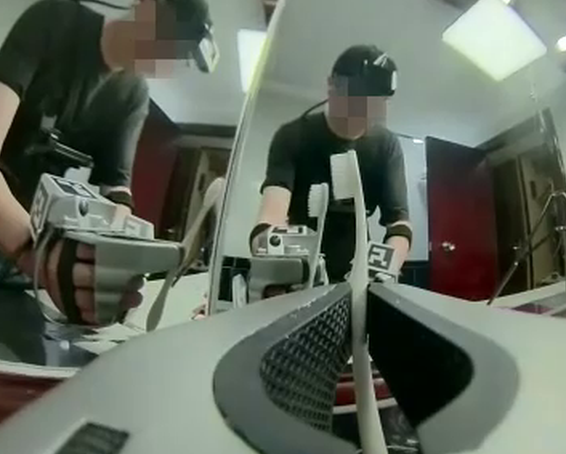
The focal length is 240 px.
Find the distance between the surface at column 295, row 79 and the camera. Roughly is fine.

157 centimeters

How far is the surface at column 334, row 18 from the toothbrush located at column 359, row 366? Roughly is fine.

144 centimeters

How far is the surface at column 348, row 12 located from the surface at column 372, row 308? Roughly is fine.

138 centimeters

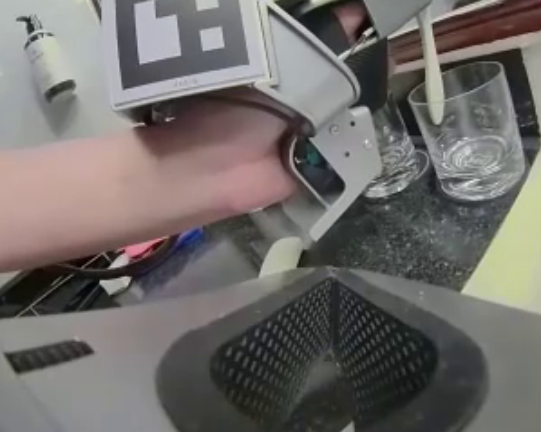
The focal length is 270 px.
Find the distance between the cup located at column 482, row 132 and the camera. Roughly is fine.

15 centimeters

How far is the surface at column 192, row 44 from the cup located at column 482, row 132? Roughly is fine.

19 centimeters

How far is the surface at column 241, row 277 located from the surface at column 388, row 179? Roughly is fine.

18 centimeters

